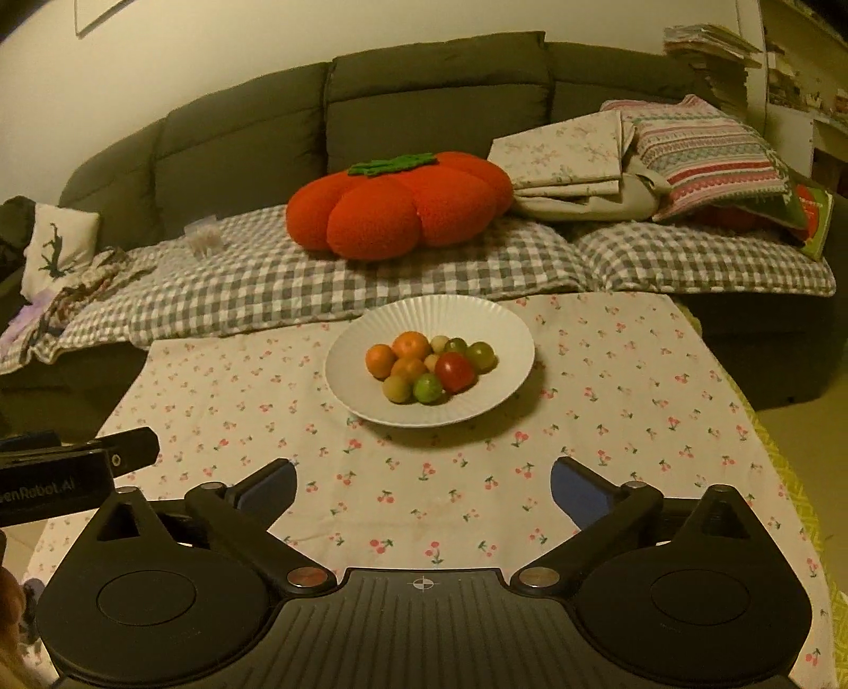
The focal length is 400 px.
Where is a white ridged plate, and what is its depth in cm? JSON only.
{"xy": [472, 319], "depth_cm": 45.5}
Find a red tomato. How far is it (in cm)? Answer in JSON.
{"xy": [455, 369], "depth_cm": 37.8}
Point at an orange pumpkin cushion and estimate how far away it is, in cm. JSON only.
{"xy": [369, 211], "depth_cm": 49.3}
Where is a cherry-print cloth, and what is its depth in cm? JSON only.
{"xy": [625, 391], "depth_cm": 36.9}
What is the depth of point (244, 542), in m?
0.07
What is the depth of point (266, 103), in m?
0.87
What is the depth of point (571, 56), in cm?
76.8
